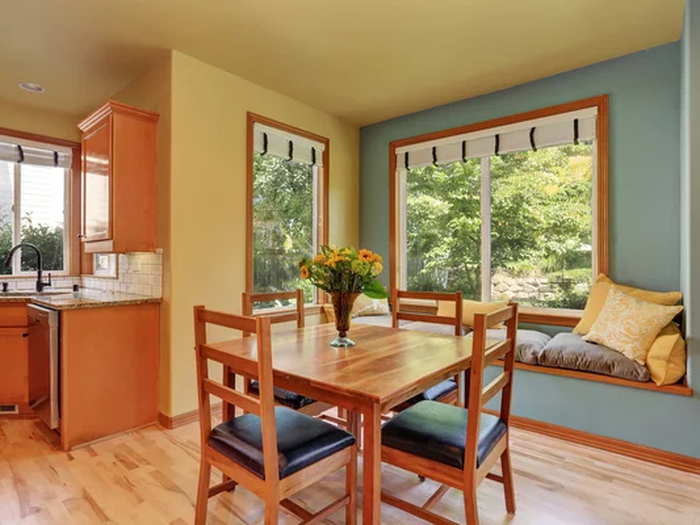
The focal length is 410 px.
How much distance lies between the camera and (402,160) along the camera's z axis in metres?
4.25

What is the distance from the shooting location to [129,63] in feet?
9.70

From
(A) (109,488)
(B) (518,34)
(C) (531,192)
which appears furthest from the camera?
(C) (531,192)

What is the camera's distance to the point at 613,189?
3103 millimetres

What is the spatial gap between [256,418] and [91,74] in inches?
117

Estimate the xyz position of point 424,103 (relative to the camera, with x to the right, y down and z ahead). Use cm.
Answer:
(70, -150, 389)

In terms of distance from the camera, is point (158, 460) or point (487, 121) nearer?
point (158, 460)

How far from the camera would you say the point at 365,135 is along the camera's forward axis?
453 centimetres

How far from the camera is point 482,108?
3.71 metres

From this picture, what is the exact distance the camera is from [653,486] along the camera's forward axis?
2.18m

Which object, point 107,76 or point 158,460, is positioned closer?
point 158,460

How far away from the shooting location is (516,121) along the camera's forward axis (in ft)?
11.5

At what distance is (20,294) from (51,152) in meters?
1.42

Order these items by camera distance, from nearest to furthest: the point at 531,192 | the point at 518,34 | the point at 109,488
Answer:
the point at 109,488 → the point at 518,34 → the point at 531,192

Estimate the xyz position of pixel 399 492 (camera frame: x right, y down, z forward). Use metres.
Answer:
(0.25, 1.15, 2.07)

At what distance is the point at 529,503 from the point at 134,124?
3.29 meters

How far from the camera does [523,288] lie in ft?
11.7

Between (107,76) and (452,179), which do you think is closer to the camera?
(107,76)

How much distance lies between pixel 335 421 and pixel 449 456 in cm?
116

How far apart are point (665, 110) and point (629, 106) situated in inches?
8.4

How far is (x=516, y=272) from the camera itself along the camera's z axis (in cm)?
361

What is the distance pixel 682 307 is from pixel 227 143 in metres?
3.24

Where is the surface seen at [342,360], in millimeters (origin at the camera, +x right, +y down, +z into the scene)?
(-34, 401, 1686)
